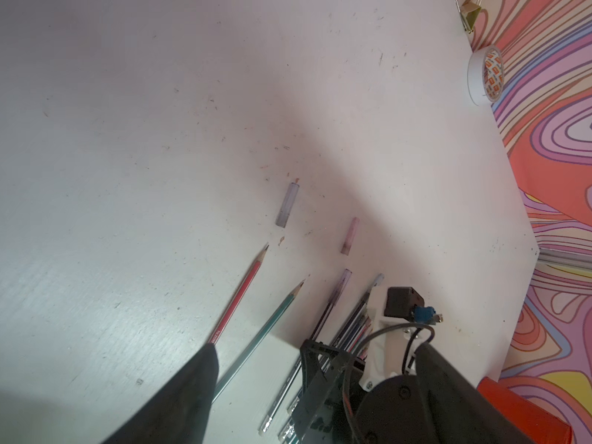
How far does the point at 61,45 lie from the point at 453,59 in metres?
0.50

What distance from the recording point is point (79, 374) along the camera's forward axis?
202 millimetres

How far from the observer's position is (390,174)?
0.35 m

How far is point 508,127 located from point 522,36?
0.606 ft

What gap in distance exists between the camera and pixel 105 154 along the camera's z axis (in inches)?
7.65

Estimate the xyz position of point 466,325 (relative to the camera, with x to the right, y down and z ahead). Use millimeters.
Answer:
(370, 209, 510)

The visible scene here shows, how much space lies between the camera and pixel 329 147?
289 millimetres

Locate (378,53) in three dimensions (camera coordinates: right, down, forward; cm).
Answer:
(10.8, -20.5, 31.2)

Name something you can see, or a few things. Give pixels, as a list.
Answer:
- binder clip (468,11)
- tape roll (484,75)

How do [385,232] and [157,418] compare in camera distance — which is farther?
[385,232]

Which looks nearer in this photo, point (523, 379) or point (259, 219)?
point (259, 219)

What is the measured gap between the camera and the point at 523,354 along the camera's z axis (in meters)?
0.66

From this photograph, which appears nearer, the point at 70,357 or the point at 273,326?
the point at 70,357

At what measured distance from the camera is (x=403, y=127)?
0.35 meters

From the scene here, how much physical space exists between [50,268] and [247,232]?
0.14 meters

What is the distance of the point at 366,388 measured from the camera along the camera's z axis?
0.684ft

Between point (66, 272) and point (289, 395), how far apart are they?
9.69 inches

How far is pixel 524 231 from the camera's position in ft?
2.09
